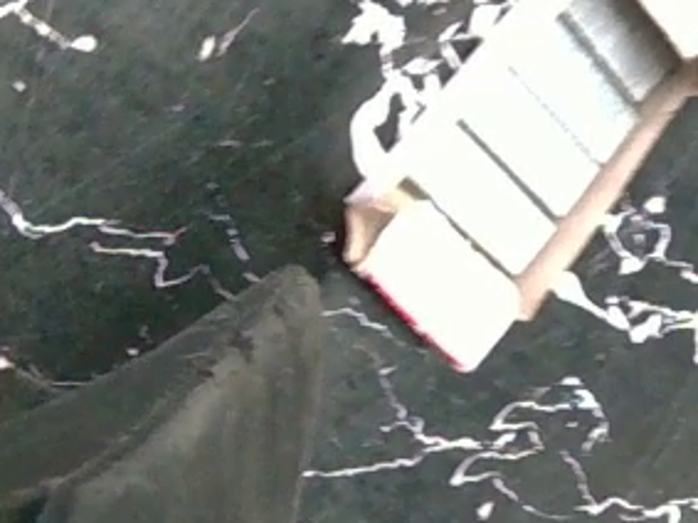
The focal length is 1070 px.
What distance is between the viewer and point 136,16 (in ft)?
0.523

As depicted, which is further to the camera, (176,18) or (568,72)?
(568,72)

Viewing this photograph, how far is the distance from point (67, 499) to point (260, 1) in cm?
10.4

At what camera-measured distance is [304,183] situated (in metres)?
0.180

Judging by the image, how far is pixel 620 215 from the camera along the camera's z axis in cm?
21.6

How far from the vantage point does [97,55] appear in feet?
0.522

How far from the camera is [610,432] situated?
0.764 ft

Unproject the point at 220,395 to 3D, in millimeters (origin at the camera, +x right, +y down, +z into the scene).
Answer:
(-12, 13, 110)

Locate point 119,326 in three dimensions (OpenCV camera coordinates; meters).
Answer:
(-0.034, 0.009, 0.174)

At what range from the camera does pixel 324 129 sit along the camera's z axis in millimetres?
179

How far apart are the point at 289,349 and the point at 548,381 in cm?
9.6

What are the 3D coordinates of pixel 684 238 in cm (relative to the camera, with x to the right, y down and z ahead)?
(7.4, -0.5, 22.7)

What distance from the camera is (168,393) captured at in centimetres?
10.4

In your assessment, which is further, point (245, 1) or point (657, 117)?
point (657, 117)

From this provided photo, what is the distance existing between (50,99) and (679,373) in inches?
5.90

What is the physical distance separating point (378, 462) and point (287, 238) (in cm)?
5.0

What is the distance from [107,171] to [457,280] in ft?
0.199

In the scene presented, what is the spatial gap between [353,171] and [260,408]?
6.9cm

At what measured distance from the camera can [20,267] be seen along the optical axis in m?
0.164

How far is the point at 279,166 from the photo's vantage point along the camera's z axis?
177mm

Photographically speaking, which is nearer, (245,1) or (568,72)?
(245,1)
